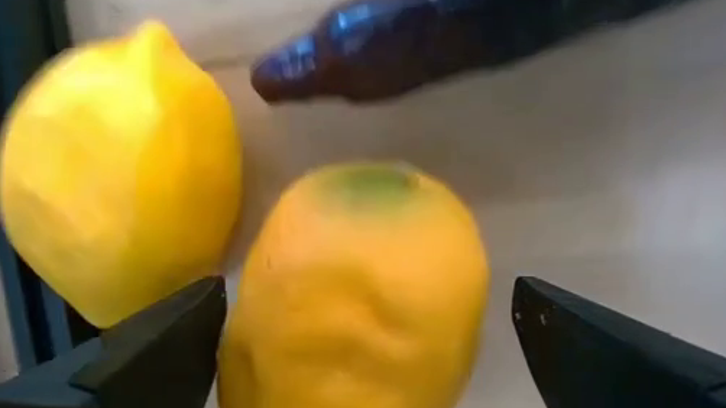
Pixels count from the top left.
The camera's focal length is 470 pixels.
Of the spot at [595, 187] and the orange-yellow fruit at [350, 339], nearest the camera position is the orange-yellow fruit at [350, 339].
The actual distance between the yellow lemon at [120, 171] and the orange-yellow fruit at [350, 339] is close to 5.6 cm.
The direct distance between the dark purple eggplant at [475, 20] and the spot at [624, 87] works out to 4.6 cm.
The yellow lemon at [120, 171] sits 9.1 cm from the camera.
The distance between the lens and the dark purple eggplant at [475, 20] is 9.9 cm.
